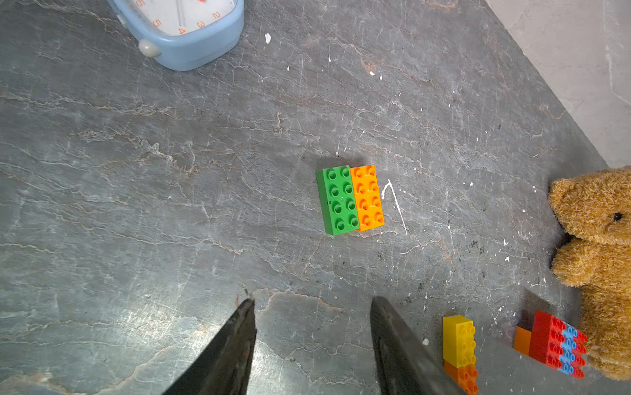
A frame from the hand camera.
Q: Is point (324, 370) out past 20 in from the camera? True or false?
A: False
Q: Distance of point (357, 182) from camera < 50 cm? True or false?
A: True
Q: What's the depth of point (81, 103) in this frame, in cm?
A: About 17.1 cm
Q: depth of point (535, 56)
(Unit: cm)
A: About 40.8 cm
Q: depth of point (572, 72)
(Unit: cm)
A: About 40.2 cm
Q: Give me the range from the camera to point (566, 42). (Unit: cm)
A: About 37.5 cm
